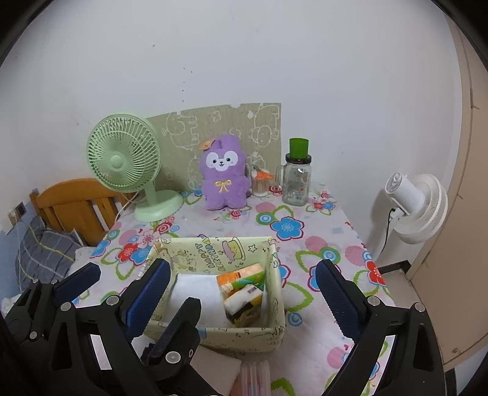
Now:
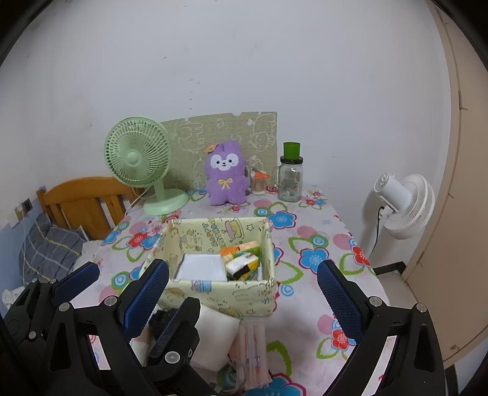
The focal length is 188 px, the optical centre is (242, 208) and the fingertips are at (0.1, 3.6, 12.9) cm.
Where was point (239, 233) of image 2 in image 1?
[239, 254]
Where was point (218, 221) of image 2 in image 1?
[213, 241]
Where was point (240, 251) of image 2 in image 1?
[241, 279]
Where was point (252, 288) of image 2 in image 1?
[255, 337]
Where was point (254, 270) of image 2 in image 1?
[257, 305]
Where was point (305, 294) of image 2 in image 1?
[315, 323]
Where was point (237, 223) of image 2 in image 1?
[237, 243]
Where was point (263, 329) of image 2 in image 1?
[267, 367]
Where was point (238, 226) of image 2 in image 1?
[238, 246]
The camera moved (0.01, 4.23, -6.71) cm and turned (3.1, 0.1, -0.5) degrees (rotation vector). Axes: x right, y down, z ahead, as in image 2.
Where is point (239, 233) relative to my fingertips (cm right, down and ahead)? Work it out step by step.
Match in image 1: (239, 254)
Lens distortion: small
With the camera's turn undone = (239, 254) rotated by (-3.1, -0.1, 0.5) degrees = (238, 265)
Disparity in y = 265 − 233 = 32 px
Pixels from centre = 265 − 208 = 57 px
Depth = (focal length × move down − pixels from centre × move ahead) ÷ disparity = (188 × 4.23 − 57 × (-6.71)) ÷ 32 = (795.24 − (-382.47)) ÷ 32 = 1177.71 ÷ 32 = 36.8 cm
Right of the camera = (x − centre x) × depth ÷ focal length = (239 − 242) × 36.8 ÷ 188 = -0.6 cm
Down from the camera = (y − centre y) × depth ÷ focal length = (233 − 208) × 36.8 ÷ 188 = 4.9 cm
Offset = (right, down, depth) − fingertips = (-0.6, 4.9, 36.8) − (0.1, 3.6, 12.9) = (-0.7, 1.3, 23.9) cm
Between the fingers? no
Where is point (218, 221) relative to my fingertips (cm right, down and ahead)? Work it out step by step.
Match in image 1: (213, 241)
Lens distortion: small
With the camera's turn undone = (213, 241) rotated by (-3.1, -0.1, 0.5) degrees = (212, 251)
Disparity in y = 251 − 221 = 30 px
Pixels from centre = 251 − 208 = 43 px
Depth = (focal length × move down − pixels from centre × move ahead) ÷ disparity = (188 × 4.23 − 43 × (-6.71)) ÷ 30 = (795.24 − (-288.53)) ÷ 30 = 1083.77 ÷ 30 = 36.1 cm
Right of the camera = (x − centre x) × depth ÷ focal length = (218 − 242) × 36.1 ÷ 188 = -4.6 cm
Down from the camera = (y − centre y) × depth ÷ focal length = (221 − 208) × 36.1 ÷ 188 = 2.5 cm
Offset = (right, down, depth) − fingertips = (-4.6, 2.5, 36.1) − (0.1, 3.6, 12.9) = (-4.7, -1.1, 23.2) cm
Between the fingers? no
